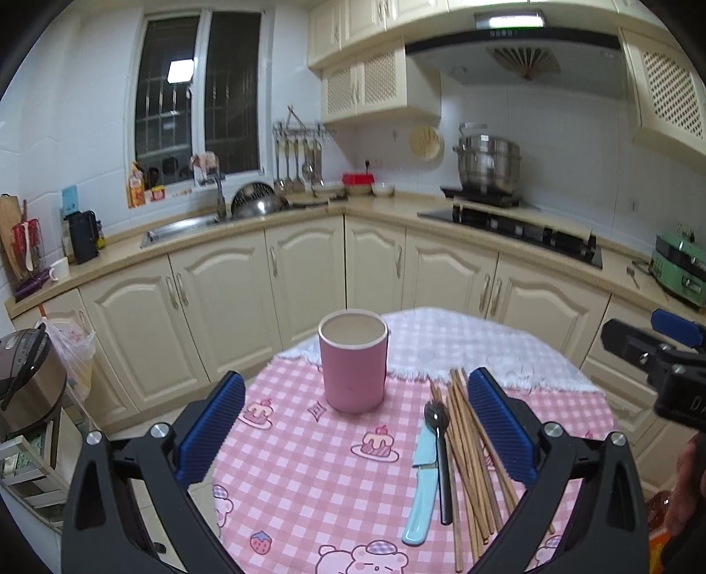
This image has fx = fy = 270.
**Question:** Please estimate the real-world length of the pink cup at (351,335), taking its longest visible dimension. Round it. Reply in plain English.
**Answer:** That's around 0.14 meters.

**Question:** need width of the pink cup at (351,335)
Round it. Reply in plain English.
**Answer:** roughly 0.07 meters

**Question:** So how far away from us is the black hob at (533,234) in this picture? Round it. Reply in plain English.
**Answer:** About 0.87 meters.

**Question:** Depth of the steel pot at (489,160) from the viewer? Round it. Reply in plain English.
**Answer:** About 0.89 meters.

